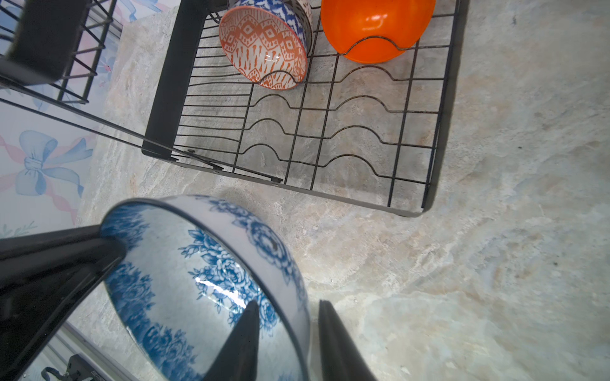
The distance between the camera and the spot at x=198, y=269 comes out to 14 cm.
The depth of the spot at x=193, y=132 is 41 cm.
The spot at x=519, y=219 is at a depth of 21 cm.
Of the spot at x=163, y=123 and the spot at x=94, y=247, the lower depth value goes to the spot at x=94, y=247.
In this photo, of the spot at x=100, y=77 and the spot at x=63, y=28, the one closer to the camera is the spot at x=63, y=28.
